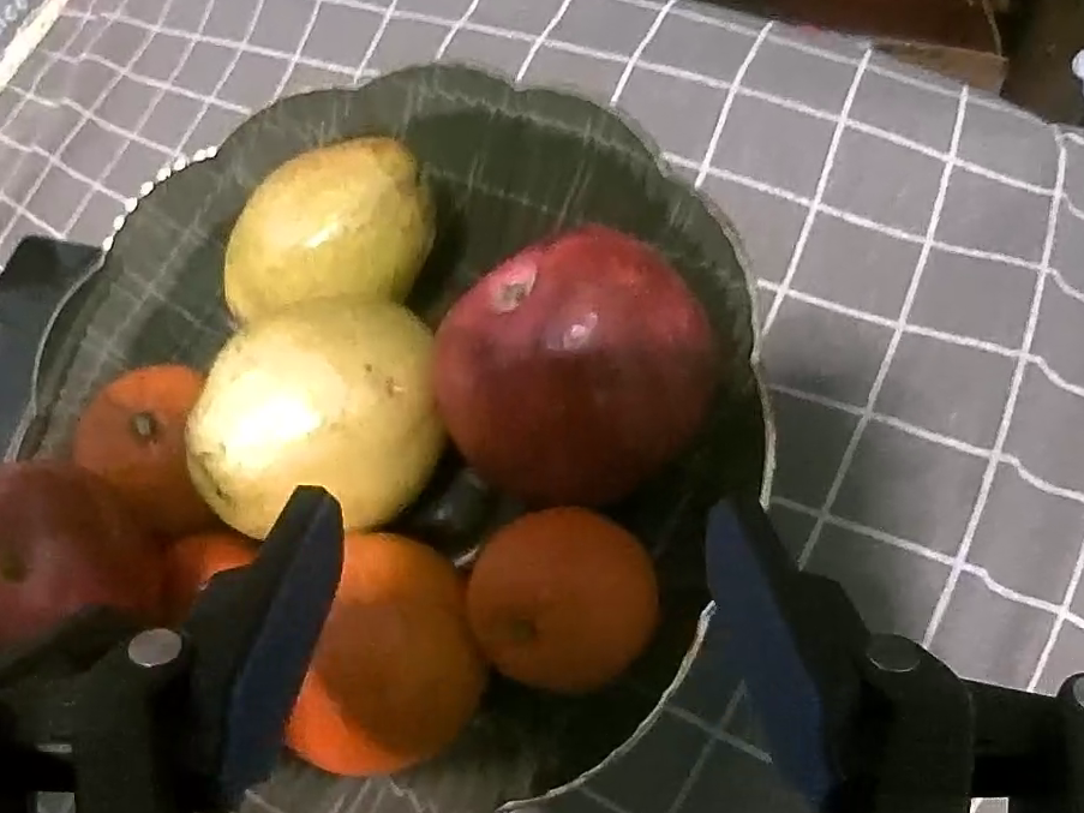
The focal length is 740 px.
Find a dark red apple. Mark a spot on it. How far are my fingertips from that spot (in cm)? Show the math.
Where the fingertips would meet: pixel (528, 525), depth ≈ 12.9 cm
Dark red apple: pixel (575, 370), depth ≈ 16.1 cm
Forward = object depth − fingertip depth = 16.1 − 12.9 = 3.2 cm
Right of the fingertips ≈ 1.1 cm
Down from the fingertips ≈ -2.6 cm
Straight-line distance = √(forward² + right² + down²) = √(3.2² + 1.1² + (-2.6)²) = 4.3 cm
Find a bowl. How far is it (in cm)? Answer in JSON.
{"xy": [515, 163], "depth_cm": 24.5}
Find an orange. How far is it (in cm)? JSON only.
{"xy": [562, 592], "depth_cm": 15.2}
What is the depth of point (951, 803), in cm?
4.9
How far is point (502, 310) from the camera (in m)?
0.173
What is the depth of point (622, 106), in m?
0.260
